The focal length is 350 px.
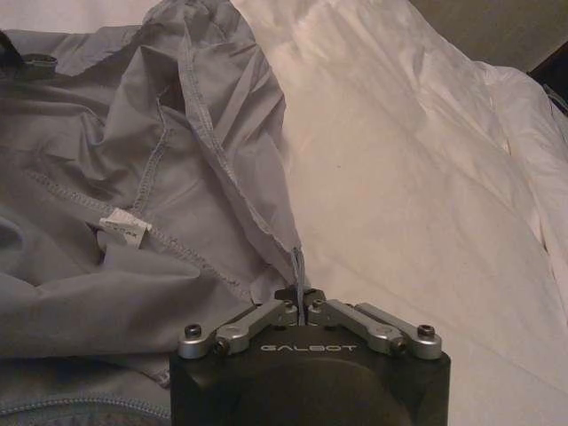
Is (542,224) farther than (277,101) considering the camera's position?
Yes

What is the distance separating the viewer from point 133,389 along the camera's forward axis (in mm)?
183

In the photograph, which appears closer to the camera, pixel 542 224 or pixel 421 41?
pixel 542 224

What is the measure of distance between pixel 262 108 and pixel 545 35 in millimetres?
3447

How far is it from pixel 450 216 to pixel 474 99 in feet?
1.91

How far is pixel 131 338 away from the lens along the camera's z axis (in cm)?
18.3

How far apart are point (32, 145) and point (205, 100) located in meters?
0.13

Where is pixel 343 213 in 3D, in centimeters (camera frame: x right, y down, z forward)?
(6.7, -0.2, 36.4)

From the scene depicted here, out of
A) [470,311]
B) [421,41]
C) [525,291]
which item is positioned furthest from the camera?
[421,41]

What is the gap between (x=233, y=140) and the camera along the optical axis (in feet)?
0.97

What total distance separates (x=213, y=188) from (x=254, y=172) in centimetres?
3.5

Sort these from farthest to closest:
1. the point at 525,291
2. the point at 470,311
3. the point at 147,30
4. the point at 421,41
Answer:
the point at 421,41, the point at 525,291, the point at 470,311, the point at 147,30

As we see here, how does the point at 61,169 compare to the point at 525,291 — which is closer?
the point at 61,169

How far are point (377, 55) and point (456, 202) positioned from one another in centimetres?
37.1

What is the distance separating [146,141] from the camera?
26.1 cm

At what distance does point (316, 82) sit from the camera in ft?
1.55

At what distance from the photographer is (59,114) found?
241mm

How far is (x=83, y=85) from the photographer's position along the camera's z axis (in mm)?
266

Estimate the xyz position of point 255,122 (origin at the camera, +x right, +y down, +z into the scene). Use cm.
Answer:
(-2.2, -8.3, 31.3)

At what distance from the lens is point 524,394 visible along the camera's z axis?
334mm

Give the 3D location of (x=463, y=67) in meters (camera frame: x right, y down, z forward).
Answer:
(0.610, -0.490, 1.142)

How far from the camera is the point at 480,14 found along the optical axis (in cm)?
273.4

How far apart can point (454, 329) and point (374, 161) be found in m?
0.21
